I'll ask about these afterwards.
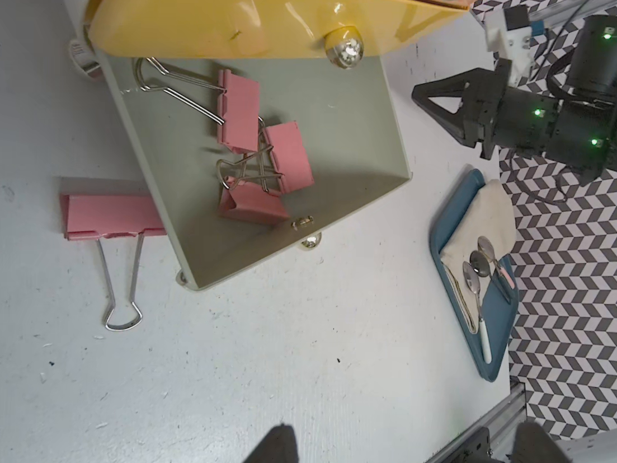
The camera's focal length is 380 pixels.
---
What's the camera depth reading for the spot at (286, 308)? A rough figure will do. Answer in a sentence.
The depth is 0.36 m.
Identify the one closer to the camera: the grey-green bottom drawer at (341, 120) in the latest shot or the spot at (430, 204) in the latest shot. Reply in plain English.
Should be the grey-green bottom drawer at (341, 120) in the latest shot.
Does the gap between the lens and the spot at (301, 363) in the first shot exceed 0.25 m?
yep
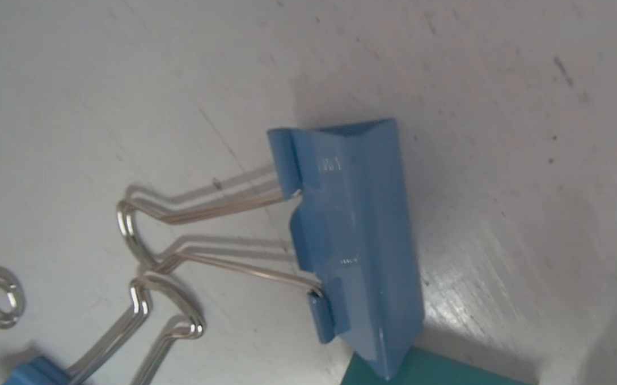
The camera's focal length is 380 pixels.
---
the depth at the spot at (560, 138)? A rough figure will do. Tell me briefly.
Estimated at 0.06 m.
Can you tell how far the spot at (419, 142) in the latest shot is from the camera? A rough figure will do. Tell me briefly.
Looks like 0.07 m.
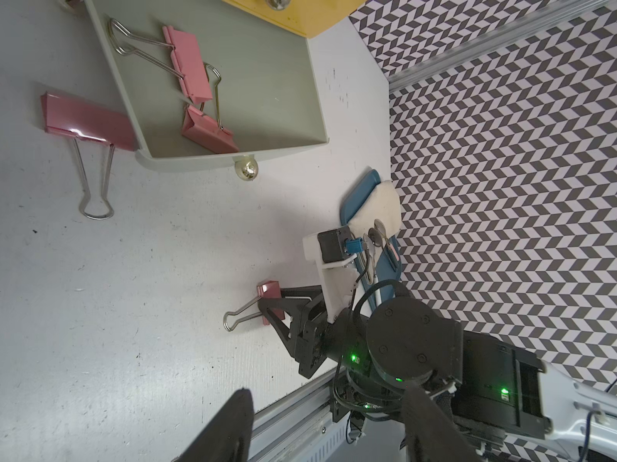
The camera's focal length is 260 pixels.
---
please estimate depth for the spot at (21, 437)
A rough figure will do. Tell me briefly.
Close to 0.17 m.
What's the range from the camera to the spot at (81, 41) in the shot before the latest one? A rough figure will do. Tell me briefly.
Depth: 0.10 m.
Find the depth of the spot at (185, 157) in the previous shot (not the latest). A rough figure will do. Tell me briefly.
Depth: 0.10 m.
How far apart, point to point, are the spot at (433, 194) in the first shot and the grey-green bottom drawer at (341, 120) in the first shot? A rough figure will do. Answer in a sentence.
I'd say 0.27 m.
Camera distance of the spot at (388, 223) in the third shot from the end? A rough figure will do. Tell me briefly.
0.47 m from the camera.
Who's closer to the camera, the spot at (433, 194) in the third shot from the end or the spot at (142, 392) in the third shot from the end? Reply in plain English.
The spot at (142, 392) in the third shot from the end, it seems.
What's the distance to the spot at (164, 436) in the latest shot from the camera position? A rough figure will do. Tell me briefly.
Approximately 0.24 m.
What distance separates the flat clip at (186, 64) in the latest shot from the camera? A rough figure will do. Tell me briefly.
0.25 m or so.
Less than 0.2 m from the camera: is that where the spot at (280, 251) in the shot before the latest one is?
yep
